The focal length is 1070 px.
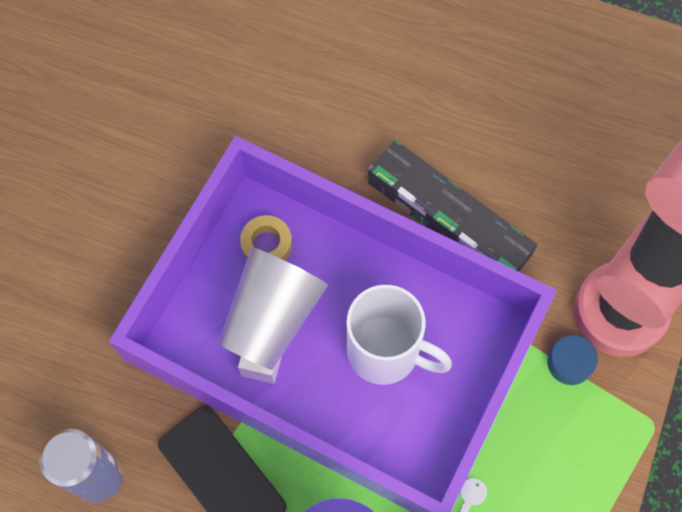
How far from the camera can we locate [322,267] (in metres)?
1.184

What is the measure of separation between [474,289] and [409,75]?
0.906 ft

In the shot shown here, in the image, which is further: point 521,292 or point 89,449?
point 521,292

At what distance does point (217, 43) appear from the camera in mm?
1285

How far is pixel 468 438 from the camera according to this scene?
112.0 cm

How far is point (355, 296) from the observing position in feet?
3.849

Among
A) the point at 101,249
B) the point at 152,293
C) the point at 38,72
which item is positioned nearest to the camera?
the point at 152,293

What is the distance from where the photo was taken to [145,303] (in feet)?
3.602

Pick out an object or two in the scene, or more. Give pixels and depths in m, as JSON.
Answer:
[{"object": "mug", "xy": [389, 334], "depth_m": 1.154}]

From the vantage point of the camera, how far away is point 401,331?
45.48 inches

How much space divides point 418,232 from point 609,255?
0.230 meters

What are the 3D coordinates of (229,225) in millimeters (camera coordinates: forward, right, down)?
(1202, -126, -34)

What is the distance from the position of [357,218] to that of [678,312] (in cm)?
36.6

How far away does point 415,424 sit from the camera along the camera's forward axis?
3.691 ft

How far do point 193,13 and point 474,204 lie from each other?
42.3cm

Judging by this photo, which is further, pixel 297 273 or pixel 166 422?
pixel 166 422

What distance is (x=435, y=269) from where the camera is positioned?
1.183 meters

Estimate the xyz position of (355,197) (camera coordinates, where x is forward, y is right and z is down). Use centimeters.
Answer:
(113.5, 1.5, -6.2)
